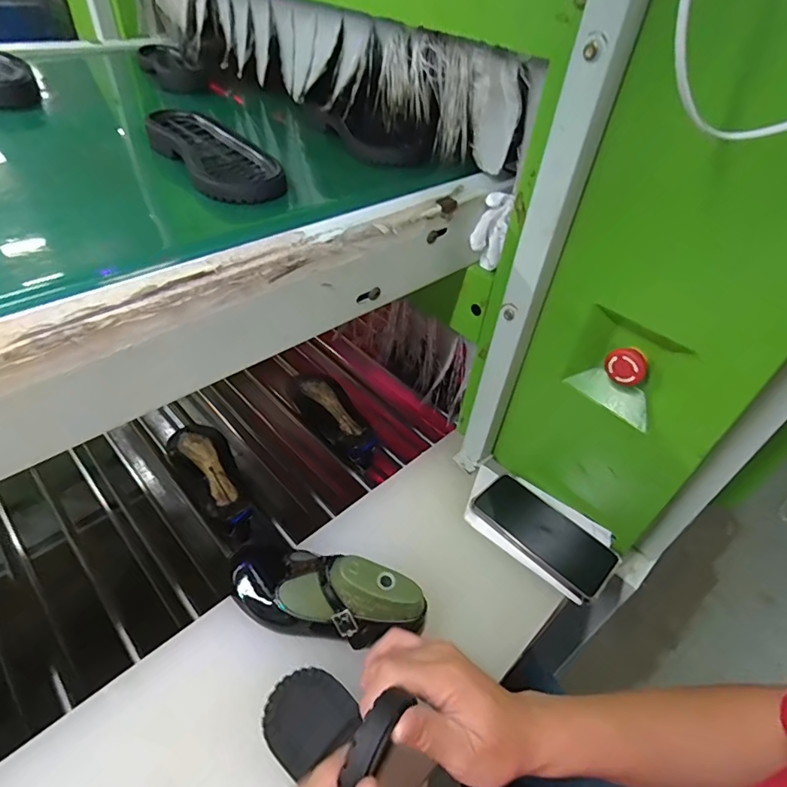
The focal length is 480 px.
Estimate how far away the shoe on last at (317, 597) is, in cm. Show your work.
Opposite edges: (231, 573), (425, 619)
True size ≈ 19.2 cm
Apparent size = √((425 − 231)² + (619 − 573)²) = 199 px
Depth = focal length × true size / apparent size = 480 × 19.2 / 199 = 46.3 cm
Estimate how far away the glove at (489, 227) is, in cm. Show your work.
Opposite edges: (500, 191), (481, 267)
True size ≈ 8.3 cm
Apparent size = √((500 − 481)² + (267 − 191)²) = 78 px
Depth = focal length × true size / apparent size = 480 × 8.3 / 78 = 51.1 cm
